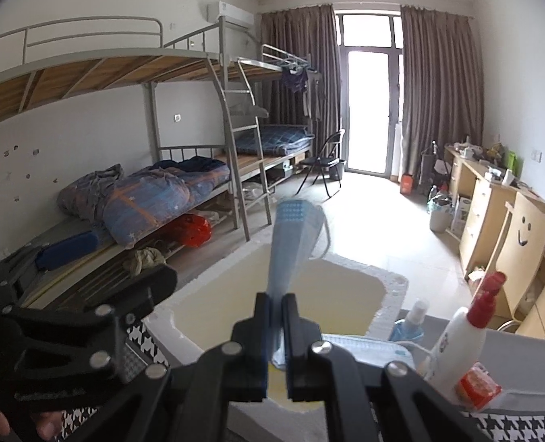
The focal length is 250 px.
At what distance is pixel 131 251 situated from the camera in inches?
59.41

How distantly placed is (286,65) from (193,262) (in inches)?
90.03

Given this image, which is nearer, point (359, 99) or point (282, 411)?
point (282, 411)

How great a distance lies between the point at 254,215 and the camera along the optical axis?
7.926 feet

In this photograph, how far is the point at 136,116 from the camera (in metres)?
2.020

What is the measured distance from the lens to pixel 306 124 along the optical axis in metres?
3.372

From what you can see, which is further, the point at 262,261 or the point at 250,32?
the point at 250,32

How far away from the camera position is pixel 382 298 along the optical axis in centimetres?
20.2

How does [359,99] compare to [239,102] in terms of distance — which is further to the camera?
[359,99]

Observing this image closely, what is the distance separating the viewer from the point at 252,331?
8.6cm

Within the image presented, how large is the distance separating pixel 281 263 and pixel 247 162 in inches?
92.28

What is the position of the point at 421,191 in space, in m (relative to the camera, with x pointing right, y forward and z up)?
(1.938, 2.782, 0.417)

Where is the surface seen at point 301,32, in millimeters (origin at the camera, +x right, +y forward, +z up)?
(429, 2927, 2878)

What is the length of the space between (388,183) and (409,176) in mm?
466

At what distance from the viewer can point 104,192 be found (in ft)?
4.701

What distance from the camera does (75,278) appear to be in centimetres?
92.1

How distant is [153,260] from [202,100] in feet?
7.025

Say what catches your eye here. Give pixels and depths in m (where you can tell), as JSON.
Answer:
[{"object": "foam box", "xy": [391, 297], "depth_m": 0.186}, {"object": "red packet", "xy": [478, 385]}, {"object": "small blue spray bottle", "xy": [409, 325], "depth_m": 0.227}, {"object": "blue face mask", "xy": [291, 245], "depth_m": 0.119}]
